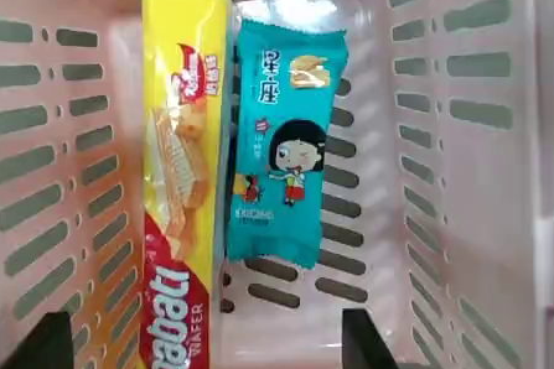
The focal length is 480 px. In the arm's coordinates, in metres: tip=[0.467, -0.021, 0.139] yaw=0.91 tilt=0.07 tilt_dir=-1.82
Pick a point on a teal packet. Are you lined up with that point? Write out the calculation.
Teal packet: pixel (279, 165)
Going straight down, the gripper lands at: (228, 245)
Error right in the image ≈ 0.025 m
Error up in the image ≈ 0.032 m
Image right, in the arm's axes = (cos(yaw), sin(yaw)) = (cos(0.91), sin(0.91)) = (0.614, 0.790)
Image up, in the arm's axes = (-sin(yaw), cos(yaw)) = (-0.790, 0.614)
Move = error right * image right + error up * image up = 0.025 * (0.614, 0.790) + 0.032 * (-0.790, 0.614) = (-0.010, 0.039) m
Goal = tip + move = (0.467, -0.021) + (-0.010, 0.039) = (0.457, 0.018) m
Length of the move = sqrt((-0.010)^2 + 0.039^2) = 0.040 m
Lined up (within 0.02 m)? 0.040 >= 0.02, so no
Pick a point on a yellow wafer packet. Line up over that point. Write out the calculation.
Yellow wafer packet: pixel (176, 256)
Going straight down, the gripper lands at: (228, 245)
Error right in the image ≈ -0.018 m
Error up in the image ≈ 0.006 m (as if seen from straight overhead; perspective puts the point's pixel below the landing spot)
Image right, in the arm's axes = (cos(yaw), sin(yaw)) = (cos(0.91), sin(0.91)) = (0.614, 0.790)
Image up, in the arm's axes = (-sin(yaw), cos(yaw)) = (-0.790, 0.614)
Move = error right * image right + error up * image up = -0.018 * (0.614, 0.790) + 0.006 * (-0.790, 0.614) = (-0.016, -0.011) m
Goal = tip + move = (0.467, -0.021) + (-0.016, -0.011) = (0.451, -0.032) m
Length of the move = sqrt((-0.016)^2 + (-0.011)^2) = 0.019 m
Already lined up (within 0.02 m)? 0.019 < 0.02, so yes
